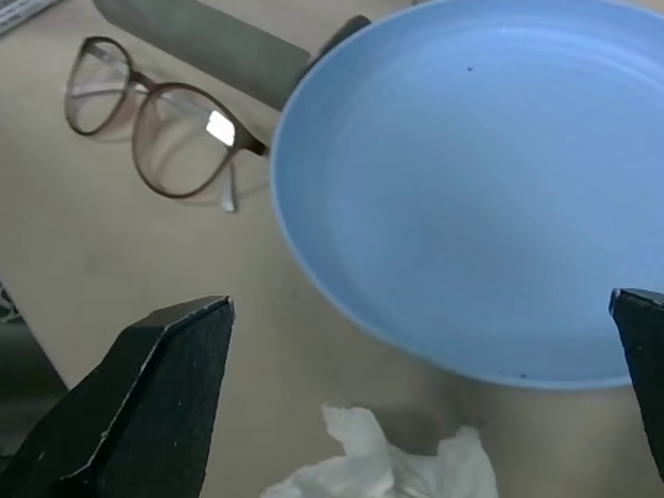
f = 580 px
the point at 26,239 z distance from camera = 22.1 centimetres
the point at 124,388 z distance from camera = 6.7 centimetres
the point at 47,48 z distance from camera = 28.4 centimetres
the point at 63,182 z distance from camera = 23.4 centimetres
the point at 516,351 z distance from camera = 17.7 centimetres
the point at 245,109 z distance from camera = 24.2 centimetres
